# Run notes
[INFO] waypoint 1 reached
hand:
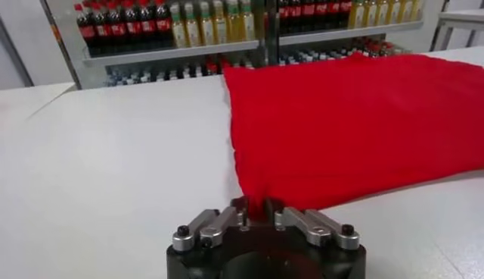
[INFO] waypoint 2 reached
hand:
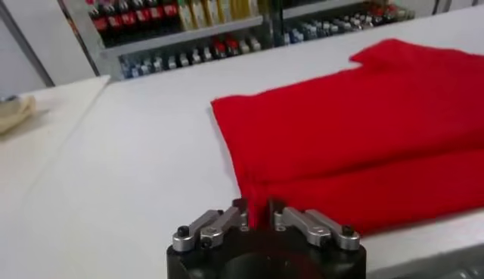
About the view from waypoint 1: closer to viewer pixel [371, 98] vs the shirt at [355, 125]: The shirt at [355, 125].
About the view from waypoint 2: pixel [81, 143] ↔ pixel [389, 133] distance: 49.8 centimeters.
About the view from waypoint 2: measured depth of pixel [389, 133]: 32.9 centimeters.
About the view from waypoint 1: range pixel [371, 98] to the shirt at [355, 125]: 10.0 centimeters.
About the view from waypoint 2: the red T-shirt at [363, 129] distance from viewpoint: 34.3 centimeters.
